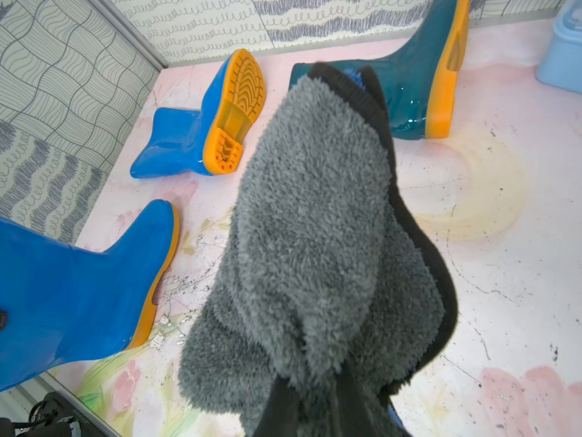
Judging by depth only, is the surface at (306, 162) nearer to the viewer than the surface at (562, 29)? -> yes
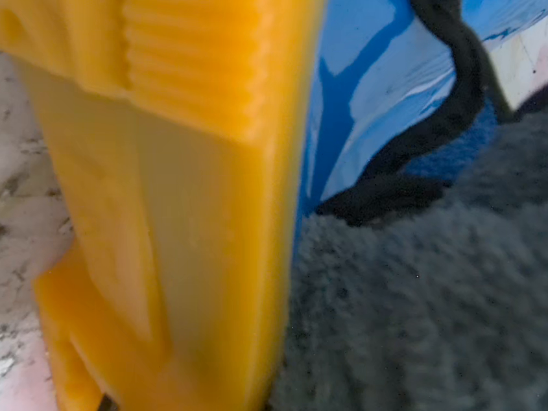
Judging by depth only, is the surface at (5, 305) nearer to the viewer than the surface at (241, 410)? -> no
